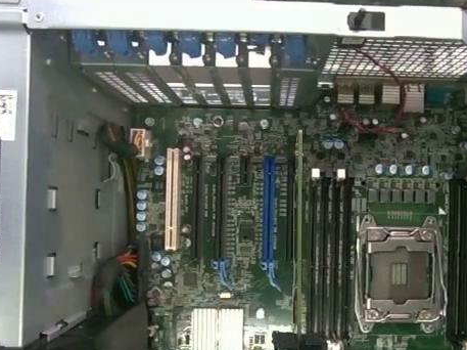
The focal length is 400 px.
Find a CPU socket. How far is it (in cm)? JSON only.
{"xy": [399, 263], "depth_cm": 35.2}
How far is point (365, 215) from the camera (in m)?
0.354
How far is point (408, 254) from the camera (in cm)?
35.3
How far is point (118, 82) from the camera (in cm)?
28.0
